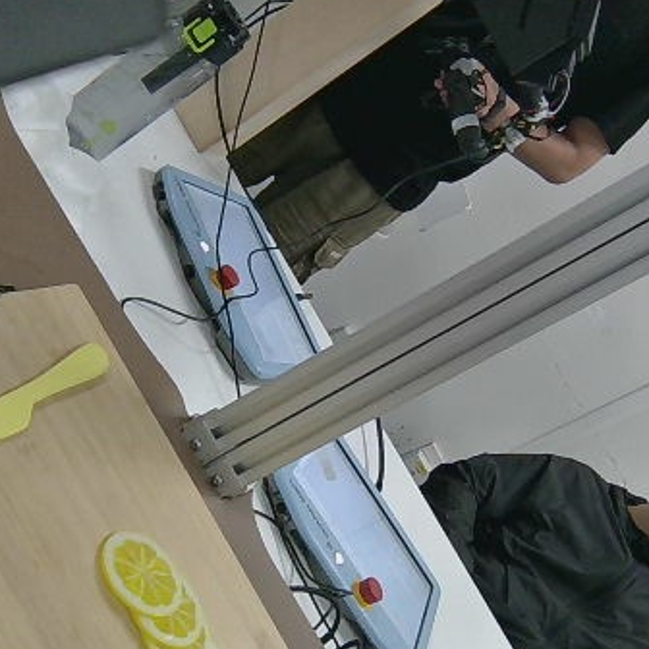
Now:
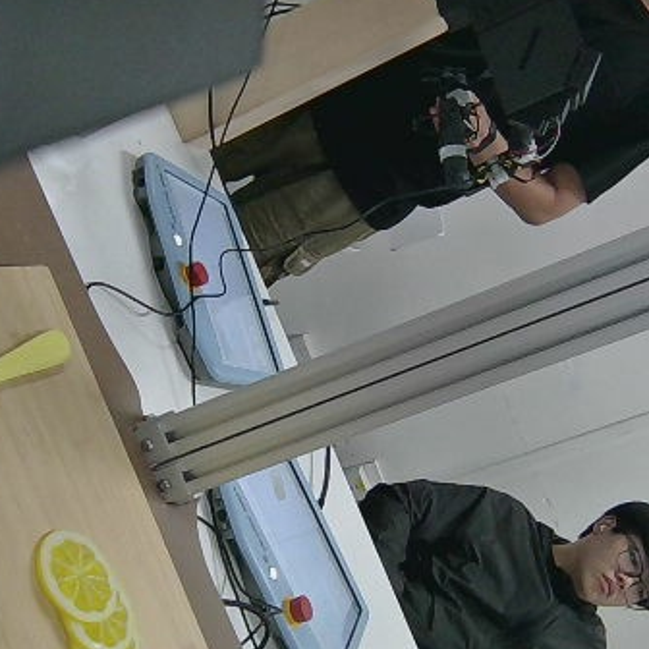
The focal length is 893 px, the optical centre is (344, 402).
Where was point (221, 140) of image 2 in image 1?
[234, 144]
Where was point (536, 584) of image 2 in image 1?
[612, 546]
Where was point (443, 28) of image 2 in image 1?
out of view
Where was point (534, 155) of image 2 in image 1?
[546, 112]
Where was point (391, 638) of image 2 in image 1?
[467, 612]
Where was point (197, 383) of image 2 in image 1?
[242, 383]
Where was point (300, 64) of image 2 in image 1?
[301, 57]
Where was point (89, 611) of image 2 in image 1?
[157, 605]
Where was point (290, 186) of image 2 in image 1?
[310, 180]
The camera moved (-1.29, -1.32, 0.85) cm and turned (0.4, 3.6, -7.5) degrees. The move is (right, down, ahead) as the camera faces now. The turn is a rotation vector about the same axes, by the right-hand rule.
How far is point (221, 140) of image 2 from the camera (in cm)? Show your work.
Match in image 1: (234, 144)
Lens distortion: small
Without the rotation = (234, 144) rotated by (-0.4, -3.6, 7.5) degrees = (212, 133)
Parallax in x = 212 − 221 = -9 px, too small to triangulate
Estimated depth ≈ 128.4 cm
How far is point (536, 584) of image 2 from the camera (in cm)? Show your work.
Match in image 1: (612, 546)
Lens distortion: small
Without the rotation = (612, 546) rotated by (-0.4, -3.6, 7.5) degrees = (531, 580)
Parallax in x = 531 − 536 = -5 px, too small to triangulate
Estimated depth ≈ 179.0 cm
